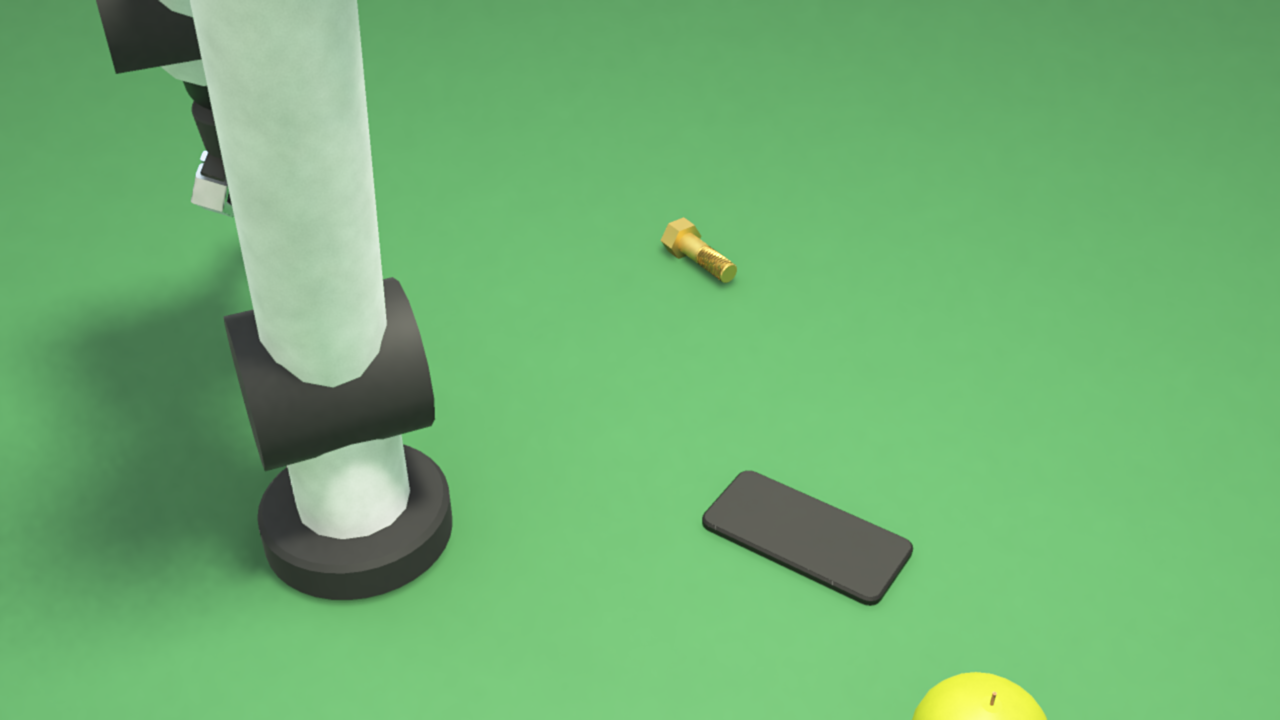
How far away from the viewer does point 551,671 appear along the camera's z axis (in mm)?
848

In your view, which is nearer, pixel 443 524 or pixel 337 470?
pixel 337 470

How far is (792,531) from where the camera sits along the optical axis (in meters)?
0.936

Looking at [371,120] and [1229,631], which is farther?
[371,120]

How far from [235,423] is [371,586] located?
0.763ft

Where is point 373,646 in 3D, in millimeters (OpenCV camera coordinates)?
(-177, 191, 863)

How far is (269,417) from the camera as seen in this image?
79.3cm

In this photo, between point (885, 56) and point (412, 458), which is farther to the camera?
point (885, 56)

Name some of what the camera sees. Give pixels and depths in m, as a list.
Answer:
- bolt [692, 247]: 1.200 m

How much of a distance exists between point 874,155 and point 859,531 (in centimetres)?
56.7

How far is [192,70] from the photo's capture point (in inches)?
32.04

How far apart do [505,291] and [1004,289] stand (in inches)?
17.97

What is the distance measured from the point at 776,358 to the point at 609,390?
5.83 inches

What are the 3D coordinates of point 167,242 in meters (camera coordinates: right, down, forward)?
(-0.454, -0.113, 1.245)

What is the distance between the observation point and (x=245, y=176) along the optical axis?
67.7cm

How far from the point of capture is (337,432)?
81.9 centimetres

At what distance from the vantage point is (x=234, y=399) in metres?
1.062

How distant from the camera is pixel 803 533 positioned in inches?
36.77
